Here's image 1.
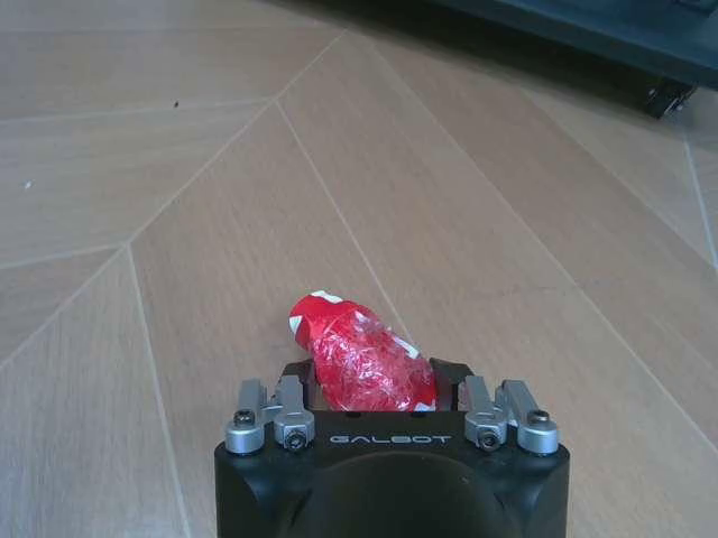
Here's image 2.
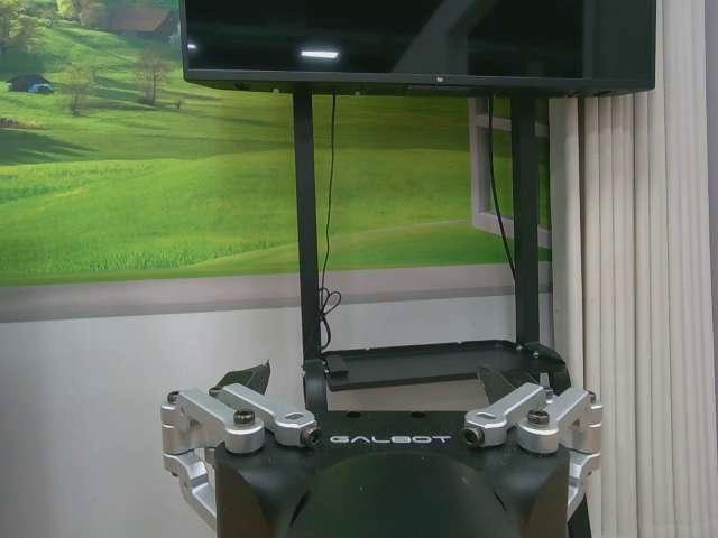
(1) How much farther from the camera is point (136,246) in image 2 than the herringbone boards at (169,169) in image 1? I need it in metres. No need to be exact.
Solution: 0.72 m
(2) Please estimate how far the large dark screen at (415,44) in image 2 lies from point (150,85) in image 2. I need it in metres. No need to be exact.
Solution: 0.63 m
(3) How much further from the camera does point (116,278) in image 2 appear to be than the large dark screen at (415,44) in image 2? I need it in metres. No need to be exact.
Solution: 0.19 m
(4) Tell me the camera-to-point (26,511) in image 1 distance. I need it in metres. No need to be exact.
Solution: 0.18 m
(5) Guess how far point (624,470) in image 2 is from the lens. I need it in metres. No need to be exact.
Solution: 1.05 m
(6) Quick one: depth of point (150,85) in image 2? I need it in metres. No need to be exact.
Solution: 1.03 m
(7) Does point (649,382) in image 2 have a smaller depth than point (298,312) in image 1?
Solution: no
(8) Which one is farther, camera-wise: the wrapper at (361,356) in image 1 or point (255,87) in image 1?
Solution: point (255,87) in image 1
